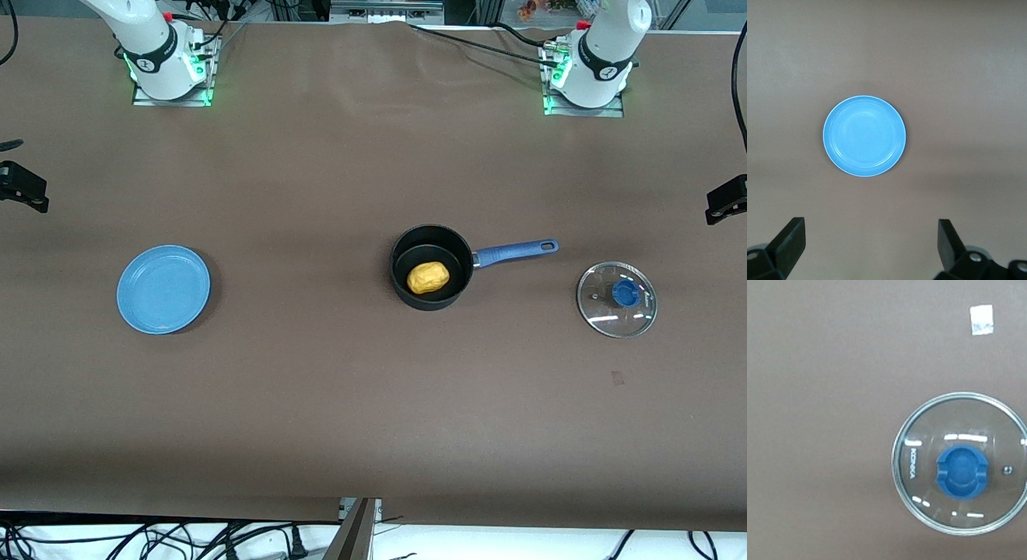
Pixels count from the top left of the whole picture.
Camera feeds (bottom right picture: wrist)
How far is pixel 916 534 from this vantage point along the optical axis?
58.7 cm

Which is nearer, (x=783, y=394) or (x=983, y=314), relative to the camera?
(x=983, y=314)

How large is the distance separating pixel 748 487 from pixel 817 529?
0.098 metres

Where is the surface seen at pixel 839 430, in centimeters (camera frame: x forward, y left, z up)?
(59.7, 5.4, -1.3)

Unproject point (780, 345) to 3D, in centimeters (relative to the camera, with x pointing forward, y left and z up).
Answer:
(60.4, 12.1, 8.5)

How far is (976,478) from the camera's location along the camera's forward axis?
51.5cm

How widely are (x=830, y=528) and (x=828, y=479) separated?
0.201 ft

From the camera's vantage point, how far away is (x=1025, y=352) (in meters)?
0.542

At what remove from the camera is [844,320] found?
58.5 centimetres

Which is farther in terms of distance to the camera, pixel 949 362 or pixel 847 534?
pixel 847 534

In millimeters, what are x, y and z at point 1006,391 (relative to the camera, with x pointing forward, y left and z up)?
(550, -138, 34)

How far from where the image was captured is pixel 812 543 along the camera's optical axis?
61.7 cm

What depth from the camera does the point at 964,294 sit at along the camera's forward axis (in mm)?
552

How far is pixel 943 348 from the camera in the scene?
56.2 centimetres

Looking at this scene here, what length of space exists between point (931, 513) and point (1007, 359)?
205 mm

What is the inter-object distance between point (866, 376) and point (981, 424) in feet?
0.476

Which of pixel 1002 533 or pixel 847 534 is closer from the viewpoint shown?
pixel 1002 533

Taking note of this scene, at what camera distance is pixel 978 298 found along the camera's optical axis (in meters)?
0.549

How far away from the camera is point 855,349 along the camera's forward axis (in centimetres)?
58.5

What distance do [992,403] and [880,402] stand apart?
13.2 cm

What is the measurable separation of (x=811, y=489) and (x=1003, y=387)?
264 millimetres
